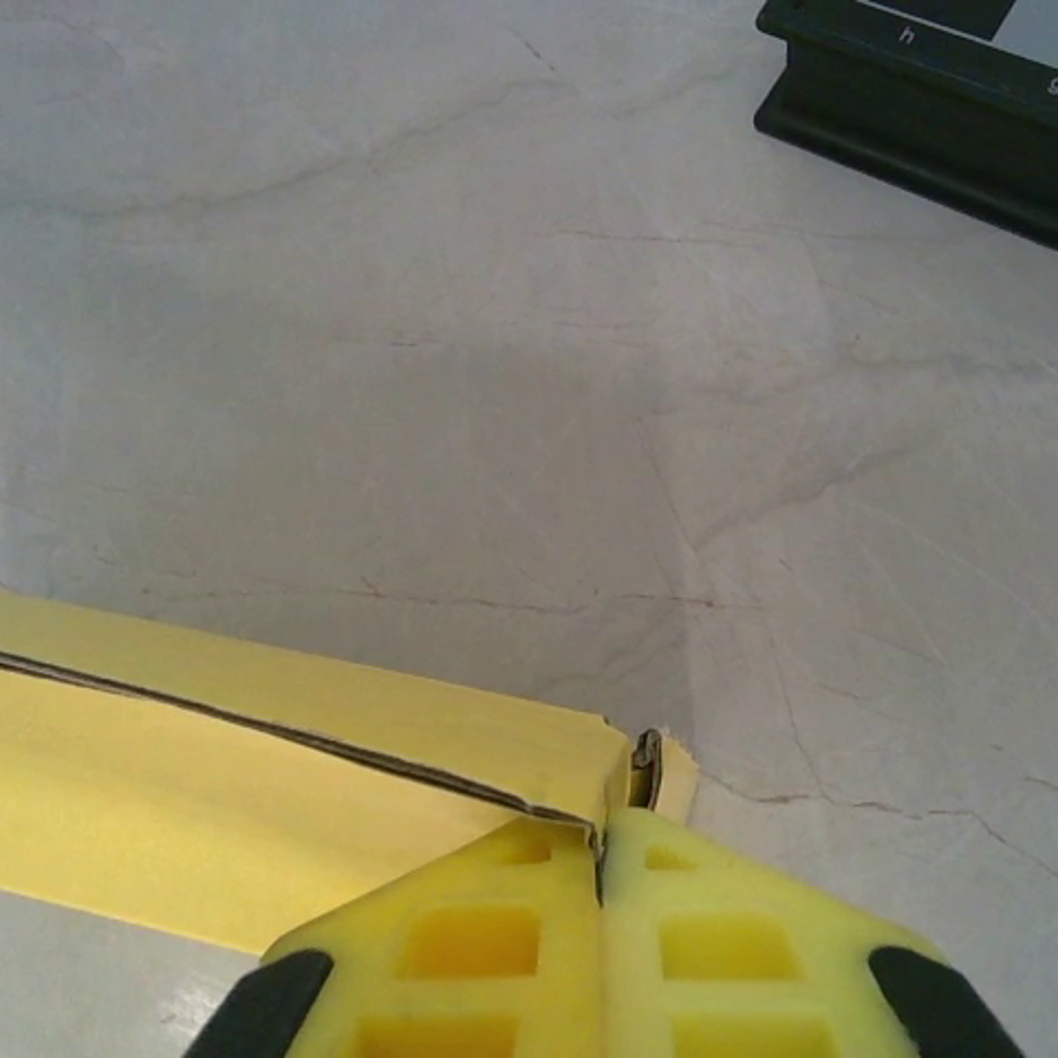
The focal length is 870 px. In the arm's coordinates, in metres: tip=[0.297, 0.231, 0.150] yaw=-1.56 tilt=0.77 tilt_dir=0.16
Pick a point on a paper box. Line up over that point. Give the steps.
Paper box: at (177, 772)
Spot straight below the gripper: (672, 822)
Error right in the picture: about -0.045 m
Error up in the picture: about 0.008 m
Picture right, in the arm's axes = (cos(yaw), sin(yaw)) = (cos(-1.56), sin(-1.56)) = (0.011, -1.000)
Picture up, in the arm's axes = (-sin(yaw), cos(yaw)) = (1.000, 0.011)
Move = error right * picture right + error up * picture up = -0.045 * (0.011, -1.000) + 0.008 * (1.000, 0.011) = (0.008, 0.045) m
Goal = tip + move = (0.297, 0.231) + (0.008, 0.045) = (0.305, 0.276) m
Length of the move = sqrt(0.008^2 + 0.045^2) = 0.046 m
Already lined up (within 0.02 m)? 0.046 >= 0.02, so no
